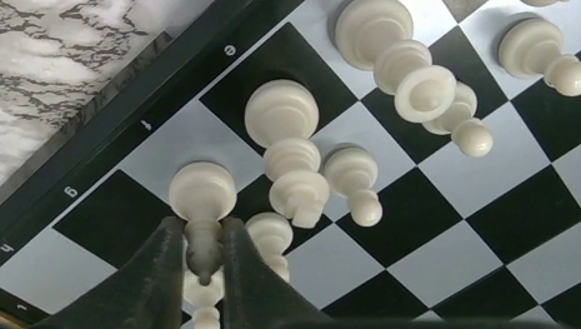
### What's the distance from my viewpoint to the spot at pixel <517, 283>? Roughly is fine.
0.21 m

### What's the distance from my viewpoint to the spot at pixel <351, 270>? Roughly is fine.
0.19 m

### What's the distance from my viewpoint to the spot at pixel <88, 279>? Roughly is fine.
0.17 m

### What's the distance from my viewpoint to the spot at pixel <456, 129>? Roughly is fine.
0.14 m

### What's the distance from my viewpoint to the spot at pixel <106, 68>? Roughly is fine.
0.15 m

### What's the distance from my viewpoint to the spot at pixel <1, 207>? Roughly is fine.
0.15 m

